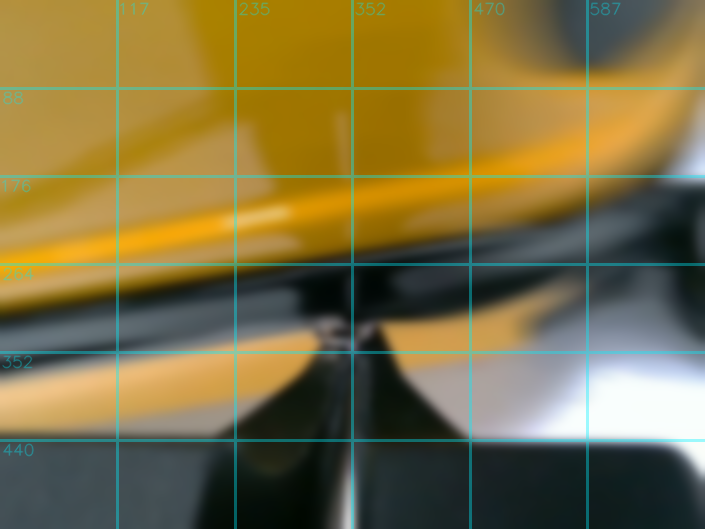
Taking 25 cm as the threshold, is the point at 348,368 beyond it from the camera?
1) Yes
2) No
2
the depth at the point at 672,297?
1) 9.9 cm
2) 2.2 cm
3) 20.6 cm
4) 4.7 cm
3
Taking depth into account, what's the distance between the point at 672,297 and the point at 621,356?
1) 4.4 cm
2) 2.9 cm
2
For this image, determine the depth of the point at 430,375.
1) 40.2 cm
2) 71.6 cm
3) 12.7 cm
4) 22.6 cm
4
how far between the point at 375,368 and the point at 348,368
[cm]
0.5 cm
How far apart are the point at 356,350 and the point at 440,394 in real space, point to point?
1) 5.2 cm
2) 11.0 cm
2
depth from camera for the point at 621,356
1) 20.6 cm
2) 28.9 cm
1
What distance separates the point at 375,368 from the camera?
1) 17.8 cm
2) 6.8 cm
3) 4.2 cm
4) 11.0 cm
4
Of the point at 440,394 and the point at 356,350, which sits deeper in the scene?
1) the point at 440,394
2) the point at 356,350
1
